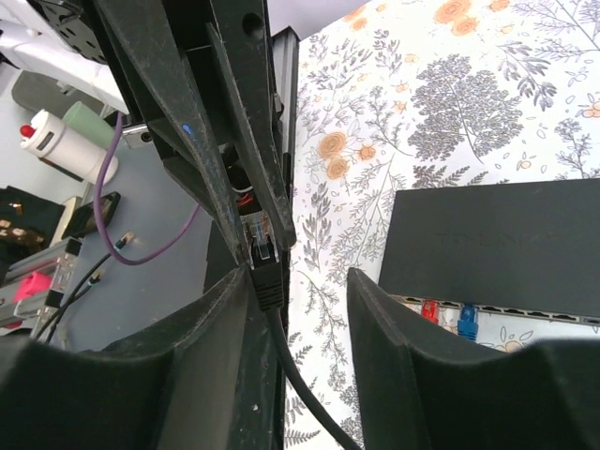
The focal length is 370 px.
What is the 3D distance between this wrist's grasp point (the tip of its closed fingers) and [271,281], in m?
0.011

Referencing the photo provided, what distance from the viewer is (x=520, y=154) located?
1.046ft

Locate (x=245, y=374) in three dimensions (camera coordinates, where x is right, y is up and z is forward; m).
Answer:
(-0.057, -0.150, 0.378)

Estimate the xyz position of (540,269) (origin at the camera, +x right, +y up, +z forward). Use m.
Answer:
(0.164, -0.028, 0.250)

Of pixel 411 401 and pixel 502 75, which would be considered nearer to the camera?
pixel 411 401

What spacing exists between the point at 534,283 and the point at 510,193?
0.243ft

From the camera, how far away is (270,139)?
136mm

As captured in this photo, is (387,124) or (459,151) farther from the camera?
(387,124)

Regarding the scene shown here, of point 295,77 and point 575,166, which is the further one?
point 295,77

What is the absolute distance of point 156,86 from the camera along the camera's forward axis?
4.94 inches

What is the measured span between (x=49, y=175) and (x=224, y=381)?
245.5cm

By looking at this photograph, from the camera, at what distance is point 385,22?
508 millimetres

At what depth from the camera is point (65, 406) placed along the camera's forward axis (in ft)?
0.133

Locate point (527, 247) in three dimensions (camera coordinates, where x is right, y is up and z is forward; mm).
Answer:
(162, -13, 260)

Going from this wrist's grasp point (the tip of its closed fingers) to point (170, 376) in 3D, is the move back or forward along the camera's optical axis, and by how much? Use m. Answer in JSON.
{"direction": "back", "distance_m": 0.087}

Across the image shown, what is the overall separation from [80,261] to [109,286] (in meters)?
0.158

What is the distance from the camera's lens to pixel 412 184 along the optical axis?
0.367 m

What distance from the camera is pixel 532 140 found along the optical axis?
0.319 metres

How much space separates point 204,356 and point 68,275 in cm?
76.7

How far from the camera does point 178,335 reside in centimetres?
8.0

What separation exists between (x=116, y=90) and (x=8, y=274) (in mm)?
694

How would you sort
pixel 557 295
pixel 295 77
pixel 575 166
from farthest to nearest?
pixel 295 77
pixel 575 166
pixel 557 295

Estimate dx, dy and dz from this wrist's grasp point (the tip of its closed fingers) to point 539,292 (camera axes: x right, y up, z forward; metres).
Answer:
(0.162, -0.023, 0.095)

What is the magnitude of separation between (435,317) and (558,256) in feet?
0.310

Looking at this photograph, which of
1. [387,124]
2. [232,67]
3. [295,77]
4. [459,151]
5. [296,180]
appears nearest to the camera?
[232,67]

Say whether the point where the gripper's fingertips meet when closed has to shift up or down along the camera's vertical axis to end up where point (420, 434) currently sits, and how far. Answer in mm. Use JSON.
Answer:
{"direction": "down", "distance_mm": 17}

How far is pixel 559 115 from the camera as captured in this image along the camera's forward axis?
0.315 meters
